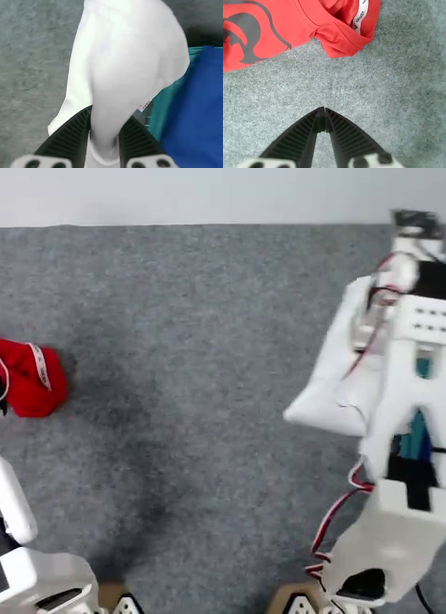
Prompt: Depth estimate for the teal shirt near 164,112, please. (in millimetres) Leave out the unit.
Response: 213

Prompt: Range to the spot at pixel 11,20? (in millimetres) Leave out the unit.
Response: 226

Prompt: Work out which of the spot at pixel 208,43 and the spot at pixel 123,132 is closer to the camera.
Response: spot at pixel 123,132

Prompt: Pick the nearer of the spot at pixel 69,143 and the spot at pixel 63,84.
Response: spot at pixel 69,143

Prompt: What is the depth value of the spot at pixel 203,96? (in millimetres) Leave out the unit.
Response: 184

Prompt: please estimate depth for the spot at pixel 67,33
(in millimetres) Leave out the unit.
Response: 229

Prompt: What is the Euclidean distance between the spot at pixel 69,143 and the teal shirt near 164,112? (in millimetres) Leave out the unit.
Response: 155

